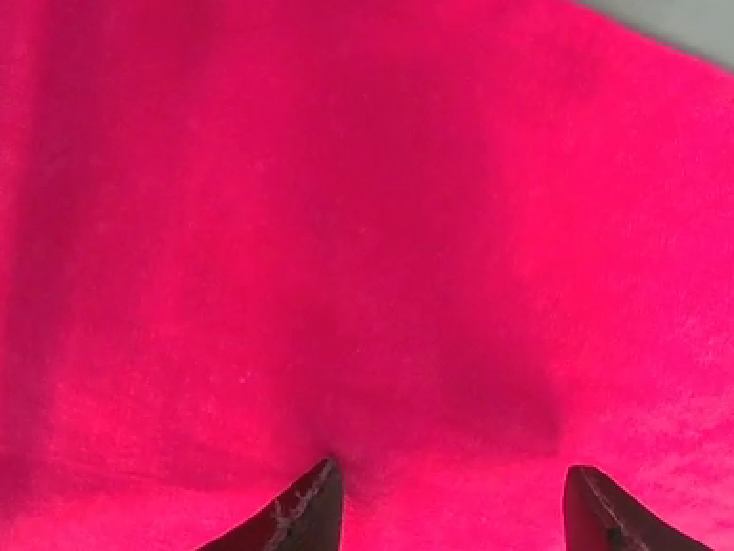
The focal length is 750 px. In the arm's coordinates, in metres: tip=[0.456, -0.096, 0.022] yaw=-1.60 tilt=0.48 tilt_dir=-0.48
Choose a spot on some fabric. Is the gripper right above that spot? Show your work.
Fabric: at (236, 205)
Where the gripper would land: (449, 459)
Error right in the picture: about -0.037 m
Error up in the picture: about 0.054 m
Picture right, in the arm's axes = (cos(yaw), sin(yaw)) = (cos(-1.60), sin(-1.60)) = (-0.029, -1.000)
Picture up, in the arm's axes = (-sin(yaw), cos(yaw)) = (1.000, -0.029)
Move = error right * picture right + error up * picture up = -0.037 * (-0.029, -1.000) + 0.054 * (1.000, -0.029) = (0.055, 0.035) m
Target = tip + move = (0.456, -0.096) + (0.055, 0.035) = (0.511, -0.061) m
Distance to move = sqrt(0.055^2 + 0.035^2) = 0.065 m
Lined up (within 0.02 m)? 0.065 >= 0.02, so no
